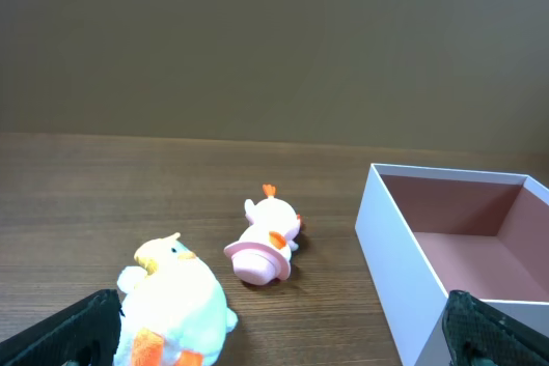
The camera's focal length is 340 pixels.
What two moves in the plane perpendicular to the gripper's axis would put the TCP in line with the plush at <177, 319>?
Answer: 6.6 cm to the left / 9.4 cm down
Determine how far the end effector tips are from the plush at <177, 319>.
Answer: ~14.1 cm
